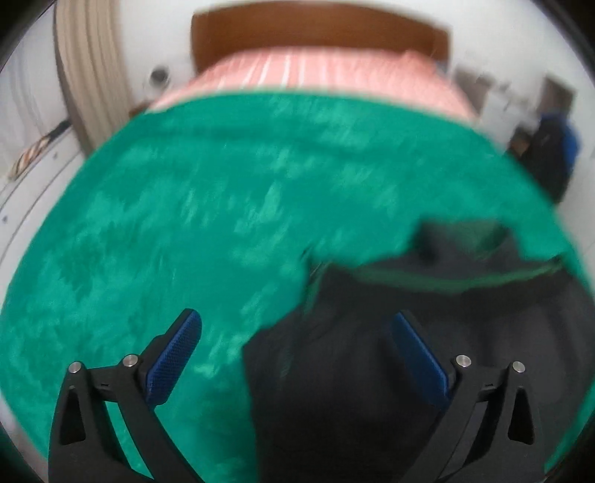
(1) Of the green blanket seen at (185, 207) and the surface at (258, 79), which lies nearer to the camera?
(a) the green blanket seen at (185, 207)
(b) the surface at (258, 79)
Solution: (a)
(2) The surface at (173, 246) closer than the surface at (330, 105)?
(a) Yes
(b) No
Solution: (a)
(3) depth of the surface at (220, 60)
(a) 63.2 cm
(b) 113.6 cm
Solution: (b)
